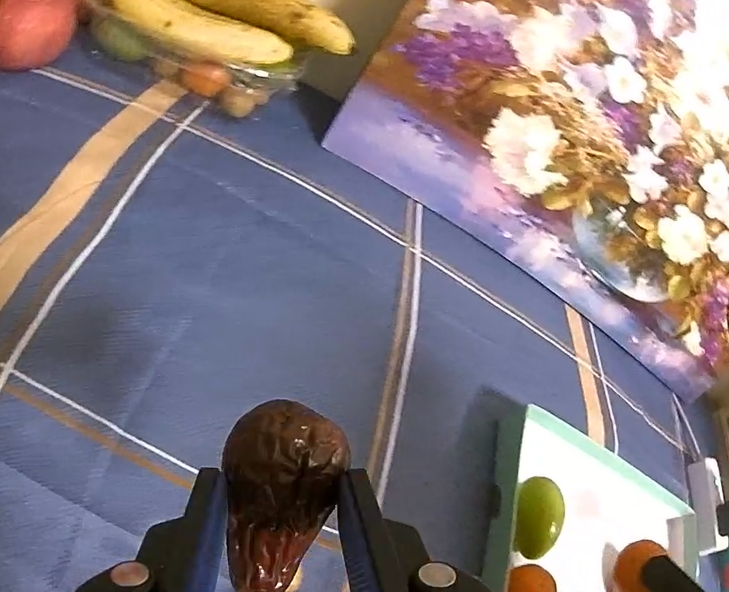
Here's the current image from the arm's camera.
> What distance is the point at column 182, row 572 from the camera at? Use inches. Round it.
The point at column 182, row 572 sits 3 in from the camera.
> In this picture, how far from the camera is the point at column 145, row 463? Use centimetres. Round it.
The distance between the lens and the point at column 145, row 463 is 19 cm.
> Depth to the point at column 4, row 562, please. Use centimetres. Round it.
The distance from the camera to the point at column 4, row 562 is 13 cm.
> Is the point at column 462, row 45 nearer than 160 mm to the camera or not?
no
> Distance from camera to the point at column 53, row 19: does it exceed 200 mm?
yes
